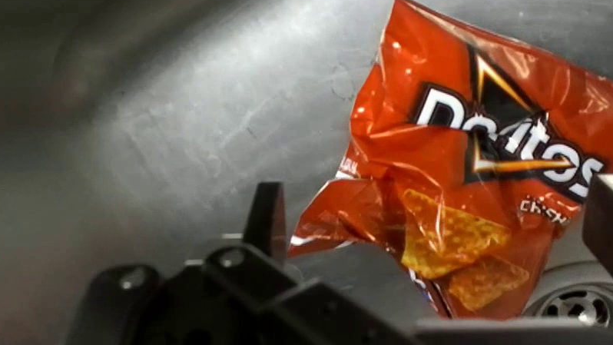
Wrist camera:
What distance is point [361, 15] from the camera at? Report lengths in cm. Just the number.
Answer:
25.5
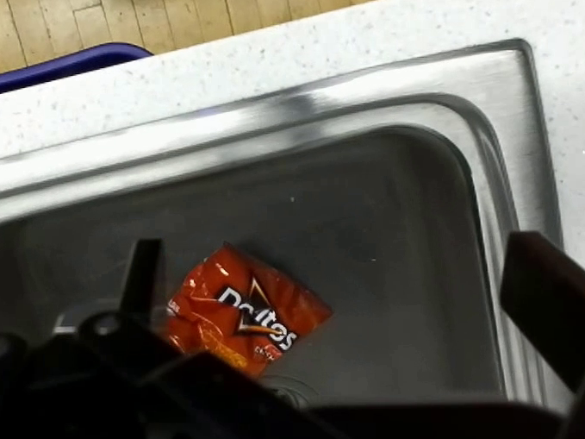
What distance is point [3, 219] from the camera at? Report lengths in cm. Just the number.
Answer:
39.7
